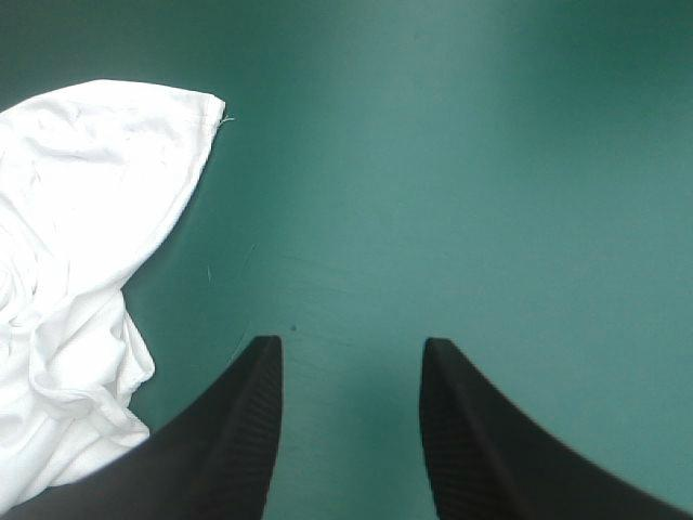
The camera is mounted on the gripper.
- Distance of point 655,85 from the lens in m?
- About 0.399m.
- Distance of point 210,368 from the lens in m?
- About 0.361m.
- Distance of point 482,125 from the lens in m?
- About 0.399m.
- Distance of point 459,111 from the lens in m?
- About 0.403m.
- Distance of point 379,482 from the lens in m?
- About 0.337m.
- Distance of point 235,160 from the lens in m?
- About 0.402m.
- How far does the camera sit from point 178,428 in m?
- About 0.081m.
